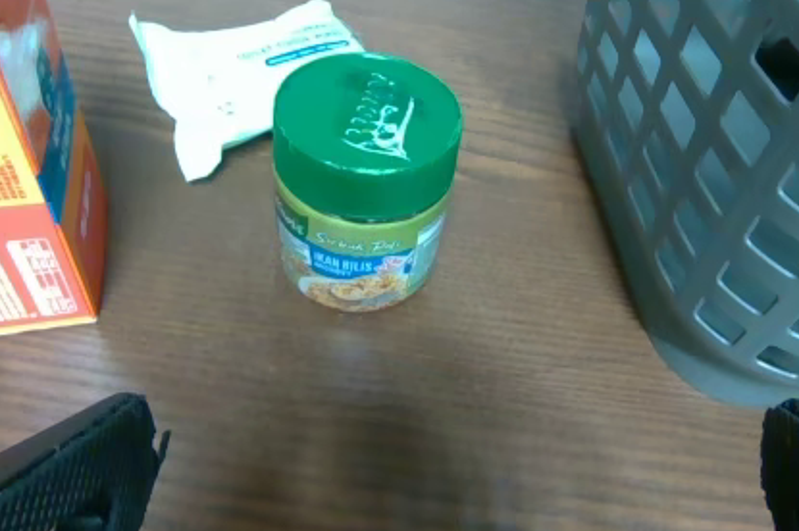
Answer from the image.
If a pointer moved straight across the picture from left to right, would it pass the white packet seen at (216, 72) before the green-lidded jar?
yes
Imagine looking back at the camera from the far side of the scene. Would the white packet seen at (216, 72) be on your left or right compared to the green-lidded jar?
right
